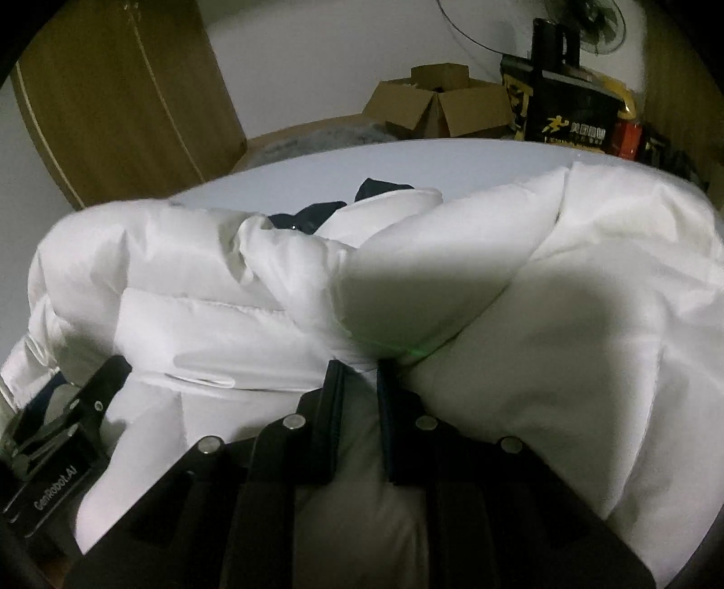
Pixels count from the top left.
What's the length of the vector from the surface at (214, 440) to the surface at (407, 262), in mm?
91 millimeters.
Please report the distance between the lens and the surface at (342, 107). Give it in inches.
46.3 inches.
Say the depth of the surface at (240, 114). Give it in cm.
116.5 centimeters.
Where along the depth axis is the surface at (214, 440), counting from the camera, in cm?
6.5 centimeters.
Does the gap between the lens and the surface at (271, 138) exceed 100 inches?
No.
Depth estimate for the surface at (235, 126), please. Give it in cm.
113.8 centimeters.
